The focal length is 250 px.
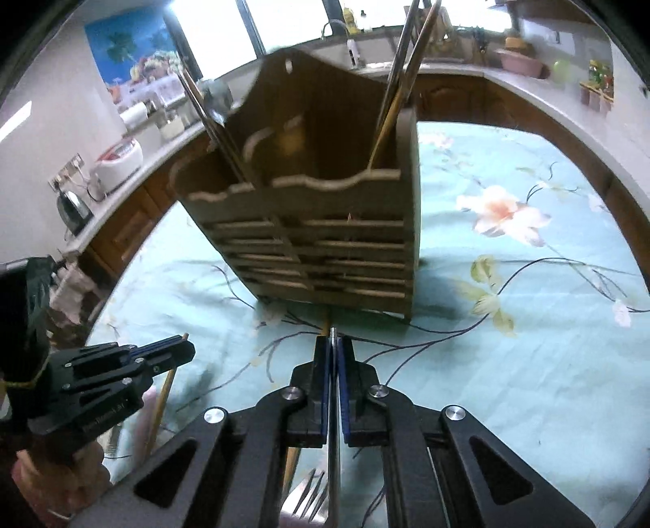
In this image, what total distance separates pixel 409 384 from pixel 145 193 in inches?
45.09

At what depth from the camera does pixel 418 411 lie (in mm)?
67

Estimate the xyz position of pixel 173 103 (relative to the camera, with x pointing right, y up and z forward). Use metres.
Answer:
(-1.084, 1.213, 1.161)

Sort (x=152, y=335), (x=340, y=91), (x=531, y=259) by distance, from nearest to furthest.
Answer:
(x=340, y=91) < (x=531, y=259) < (x=152, y=335)

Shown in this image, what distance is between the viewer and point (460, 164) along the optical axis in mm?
274

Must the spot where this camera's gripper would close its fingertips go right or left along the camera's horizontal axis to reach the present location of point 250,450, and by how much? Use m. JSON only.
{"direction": "left", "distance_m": 0.020}

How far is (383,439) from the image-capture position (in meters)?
0.060

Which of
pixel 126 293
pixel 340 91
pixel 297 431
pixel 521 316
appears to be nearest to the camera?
pixel 297 431

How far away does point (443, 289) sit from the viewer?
17.9 centimetres

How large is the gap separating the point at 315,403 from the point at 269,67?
0.188 m

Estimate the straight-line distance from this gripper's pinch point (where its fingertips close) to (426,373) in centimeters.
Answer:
6.8

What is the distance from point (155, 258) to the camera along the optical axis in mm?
319

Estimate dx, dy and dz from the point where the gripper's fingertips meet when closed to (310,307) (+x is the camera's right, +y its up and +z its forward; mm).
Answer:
(-16, 13, 71)

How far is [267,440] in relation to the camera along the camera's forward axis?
53mm

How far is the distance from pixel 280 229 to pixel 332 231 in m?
0.033

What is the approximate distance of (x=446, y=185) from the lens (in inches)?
9.99

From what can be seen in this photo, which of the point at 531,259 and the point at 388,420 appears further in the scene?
the point at 531,259

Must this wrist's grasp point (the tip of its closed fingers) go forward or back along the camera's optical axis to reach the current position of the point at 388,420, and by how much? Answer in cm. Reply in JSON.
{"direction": "back", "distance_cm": 6.7}

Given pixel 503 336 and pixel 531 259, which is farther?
pixel 531 259

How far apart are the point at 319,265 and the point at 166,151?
1.212 m

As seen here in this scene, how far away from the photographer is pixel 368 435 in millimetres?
60

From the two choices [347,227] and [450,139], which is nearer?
[347,227]

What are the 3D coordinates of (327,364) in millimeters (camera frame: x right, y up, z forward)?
(-1, -35, 97)

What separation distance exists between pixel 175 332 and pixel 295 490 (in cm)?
19.6

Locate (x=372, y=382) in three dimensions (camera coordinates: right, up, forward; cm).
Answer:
(1.6, -3.8, 8.4)

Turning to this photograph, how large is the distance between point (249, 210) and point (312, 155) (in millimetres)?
60

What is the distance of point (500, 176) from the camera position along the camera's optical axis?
9.62 inches
